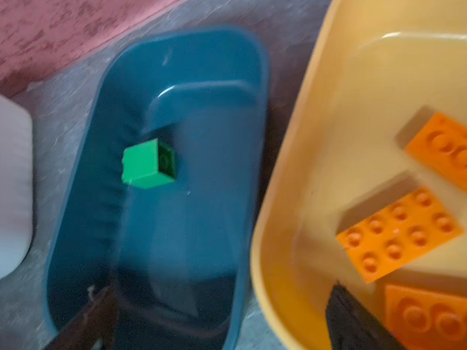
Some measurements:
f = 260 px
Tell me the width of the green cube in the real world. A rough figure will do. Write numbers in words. five centimetres
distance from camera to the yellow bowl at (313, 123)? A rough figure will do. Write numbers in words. nineteen centimetres
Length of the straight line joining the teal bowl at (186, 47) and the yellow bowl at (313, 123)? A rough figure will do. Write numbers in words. thirteen centimetres
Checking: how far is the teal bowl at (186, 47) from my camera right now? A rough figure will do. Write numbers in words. twenty-four centimetres
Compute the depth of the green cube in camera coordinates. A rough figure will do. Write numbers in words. twenty-four centimetres
